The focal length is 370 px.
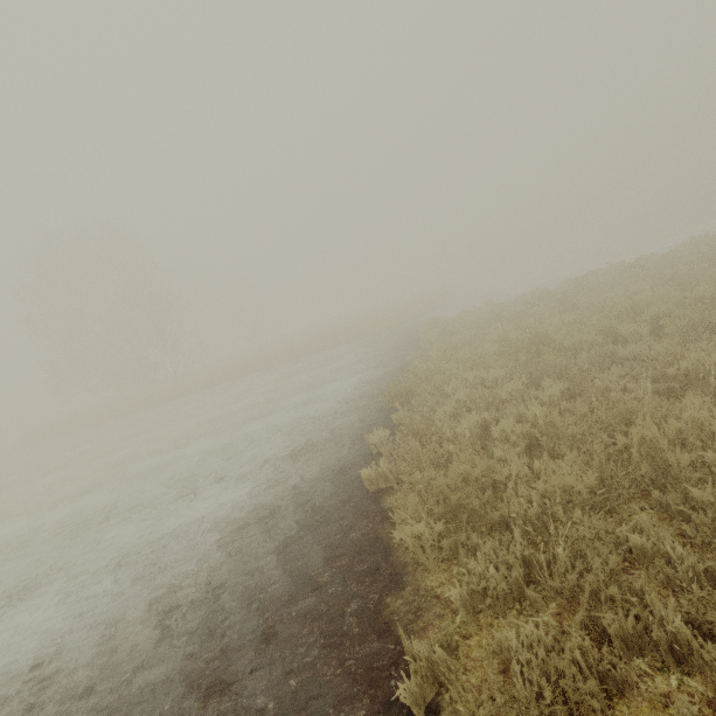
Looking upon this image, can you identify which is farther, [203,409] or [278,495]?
[203,409]

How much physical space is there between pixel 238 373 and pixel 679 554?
1034 inches

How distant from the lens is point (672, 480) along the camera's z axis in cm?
342

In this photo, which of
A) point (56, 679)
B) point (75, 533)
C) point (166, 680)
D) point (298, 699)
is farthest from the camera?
point (75, 533)

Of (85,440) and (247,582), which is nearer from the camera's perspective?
(247,582)

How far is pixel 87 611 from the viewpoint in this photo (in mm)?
5170

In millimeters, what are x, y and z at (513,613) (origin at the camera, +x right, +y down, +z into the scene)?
(1248, 2056, 3024)

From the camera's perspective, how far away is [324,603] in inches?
150

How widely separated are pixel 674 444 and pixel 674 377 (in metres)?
1.67

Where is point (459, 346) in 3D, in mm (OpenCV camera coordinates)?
(3244, -372, 11917)

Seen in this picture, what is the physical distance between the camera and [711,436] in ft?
11.9

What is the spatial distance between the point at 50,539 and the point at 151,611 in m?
5.80

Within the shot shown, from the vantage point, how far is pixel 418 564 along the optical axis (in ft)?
12.7

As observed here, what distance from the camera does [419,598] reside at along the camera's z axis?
11.4 feet

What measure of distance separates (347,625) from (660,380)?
5.78 metres

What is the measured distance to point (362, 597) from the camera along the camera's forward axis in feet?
12.2

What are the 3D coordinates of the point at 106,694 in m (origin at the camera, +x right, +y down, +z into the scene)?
(-2.42, 3.24, 3.67)

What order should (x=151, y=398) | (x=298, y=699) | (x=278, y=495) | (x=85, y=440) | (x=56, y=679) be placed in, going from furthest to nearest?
(x=151, y=398) → (x=85, y=440) → (x=278, y=495) → (x=56, y=679) → (x=298, y=699)

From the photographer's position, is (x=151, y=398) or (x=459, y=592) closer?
(x=459, y=592)

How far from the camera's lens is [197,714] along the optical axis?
3.14 meters

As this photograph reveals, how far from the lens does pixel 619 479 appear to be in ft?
11.4

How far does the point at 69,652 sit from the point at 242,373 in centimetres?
2305
